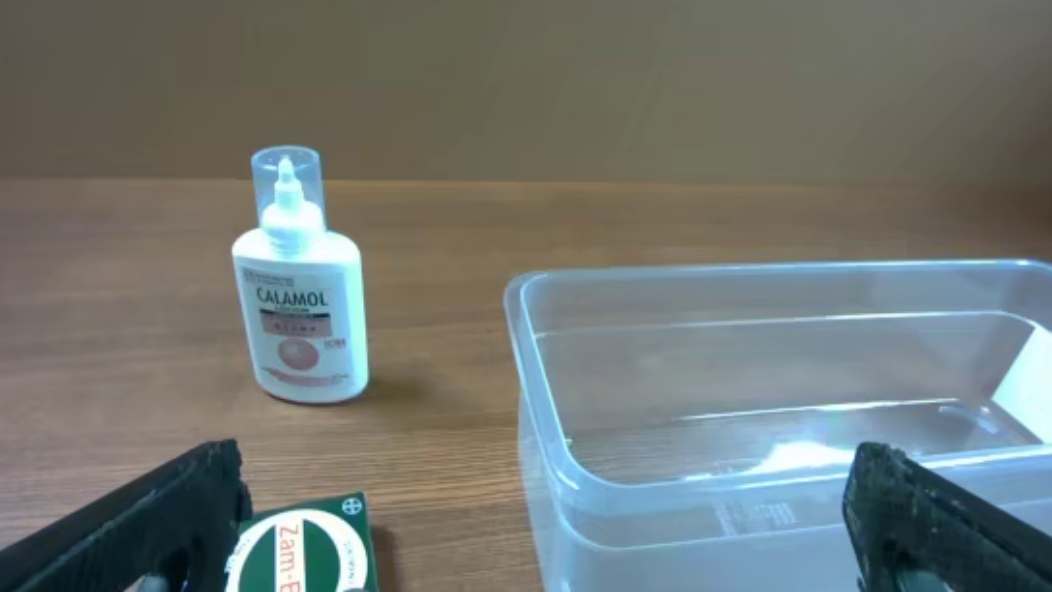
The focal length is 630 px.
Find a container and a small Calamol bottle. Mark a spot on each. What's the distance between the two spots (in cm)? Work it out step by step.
Container: pixel (716, 376), depth ≈ 34.8 cm
Small Calamol bottle: pixel (296, 260), depth ≈ 29.4 cm
Difference in the image plane ≈ 22.1 cm
Depth difference = 34.8 - 29.4 = 5.4 cm
Distance = √(difference in the image plane² + depth difference²) = √(22.1² + 5.4²) = 22.8 cm
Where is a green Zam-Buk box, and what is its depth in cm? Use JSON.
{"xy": [304, 552], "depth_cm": 23.7}
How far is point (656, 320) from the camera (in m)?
0.32
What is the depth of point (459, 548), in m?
0.27
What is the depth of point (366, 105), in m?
0.58
